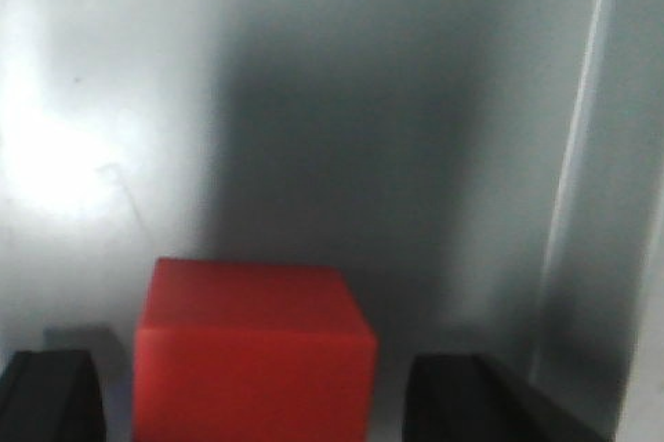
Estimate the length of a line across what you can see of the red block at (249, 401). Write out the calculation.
True size ≈ 3.2 cm
Edge pixels: (134, 398), (369, 405)
Size in pixels = sqrt((369 - 134)^2 + (405 - 398)^2) = 235 px
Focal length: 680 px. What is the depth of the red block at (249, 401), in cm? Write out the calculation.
Depth = focal length * true size / size in pixels = 680 * 3.2 / 235 = 9.3 cm
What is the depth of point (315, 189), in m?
0.125
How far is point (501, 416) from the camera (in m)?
0.097
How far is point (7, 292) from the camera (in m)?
0.128
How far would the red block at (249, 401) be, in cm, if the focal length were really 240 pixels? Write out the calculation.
Depth = focal length * true size / size in pixels = 240 * 3.2 / 235 = 3.3 cm
